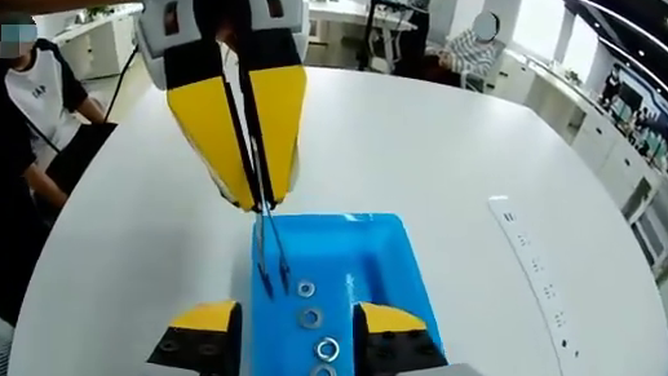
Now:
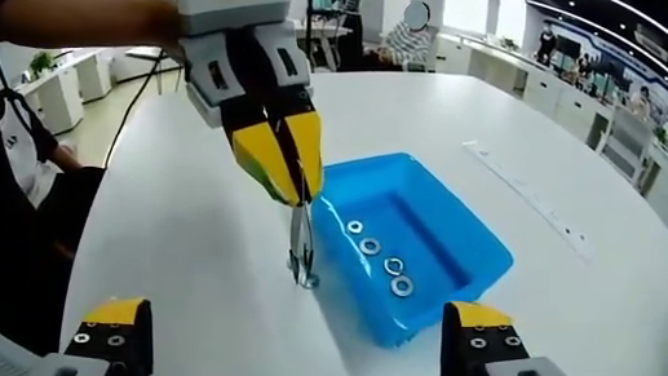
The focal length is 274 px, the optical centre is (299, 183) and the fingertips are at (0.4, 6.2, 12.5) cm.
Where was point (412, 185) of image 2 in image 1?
[391, 254]
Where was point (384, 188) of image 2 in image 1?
[360, 248]
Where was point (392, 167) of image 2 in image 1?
[376, 229]
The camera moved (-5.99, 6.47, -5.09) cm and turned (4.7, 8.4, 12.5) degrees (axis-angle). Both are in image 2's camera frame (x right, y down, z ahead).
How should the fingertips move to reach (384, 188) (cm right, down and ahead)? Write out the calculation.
In image 1: (360, 248)
Lens distortion: small
With the camera's turn undone = (360, 248) rotated by (-4.7, -8.4, -12.5) degrees = (335, 260)
Disparity in y = 260 - 188 = 72 px
Pixels from centre = 260 - 183 = 77 px
Depth = (focal length × move down - pixels from centre × move ahead) / disparity = (274 × 6.47 - 77 × (-5.09)) / 72 = (1772.78 - (-391.93)) / 72 = 2164.71 / 72 = 30.1 cm
Right of the camera ≈ 9.6 cm
Down from the camera ≈ 0.5 cm
Offset = (right, down, depth) - fingertips = (9.6, 0.5, 30.1) - (0.4, 6.2, 12.5) = (9.2, -5.7, 17.6) cm
Would the fingertips close on that exact spot? no
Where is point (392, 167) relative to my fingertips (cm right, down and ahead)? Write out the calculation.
In image 1: (376, 229)
Lens distortion: small
With the camera's turn undone = (376, 229) rotated by (-4.7, -8.4, -12.5) degrees = (345, 237)
Disparity in y = 237 - 167 = 70 px
Pixels from centre = 237 - 183 = 54 px
Depth = (focal length × move down - pixels from centre × move ahead) / disparity = (274 × 6.47 - 54 × (-5.09)) / 70 = (1772.78 - (-274.86)) / 70 = 2047.64 / 70 = 29.3 cm
Right of the camera ≈ 10.4 cm
Down from the camera ≈ -1.8 cm
Offset = (right, down, depth) - fingertips = (10.4, -1.8, 29.3) - (0.4, 6.2, 12.5) = (10.0, -8.0, 16.8) cm
Would the fingertips close on that exact spot? no
